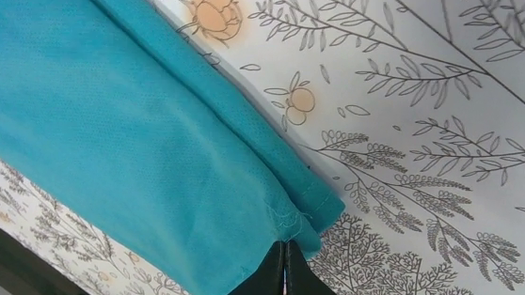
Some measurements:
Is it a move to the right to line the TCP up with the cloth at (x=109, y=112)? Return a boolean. False
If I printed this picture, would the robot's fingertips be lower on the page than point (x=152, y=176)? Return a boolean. True
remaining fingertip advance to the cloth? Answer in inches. ~2.2 inches
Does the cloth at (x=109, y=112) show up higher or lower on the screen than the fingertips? Higher
